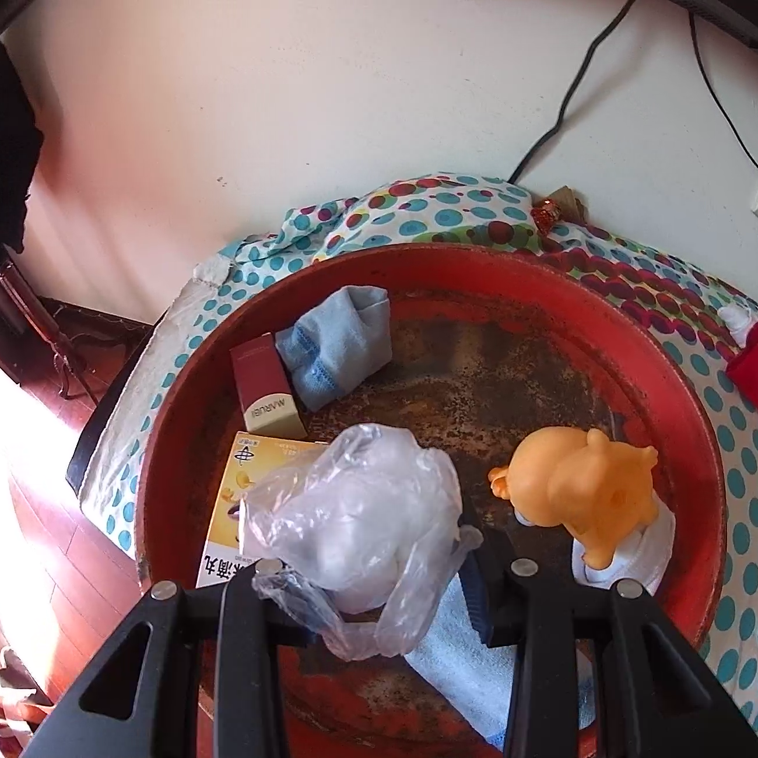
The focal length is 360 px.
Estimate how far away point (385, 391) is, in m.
0.22
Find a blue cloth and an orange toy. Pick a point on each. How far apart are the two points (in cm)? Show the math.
Blue cloth: pixel (340, 340), depth ≈ 18.5 cm
Orange toy: pixel (586, 483), depth ≈ 11.2 cm
Offset across the image ≈ 11.5 cm
Depth offset = 18.5 − 11.2 = 7.3 cm
Total distance = √(offset across the image² + depth offset²) = √(11.5² + 7.3²) = 13.6 cm
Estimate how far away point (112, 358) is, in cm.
101.8
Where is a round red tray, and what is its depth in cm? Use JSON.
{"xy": [505, 348], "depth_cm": 23.2}
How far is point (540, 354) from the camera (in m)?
0.23
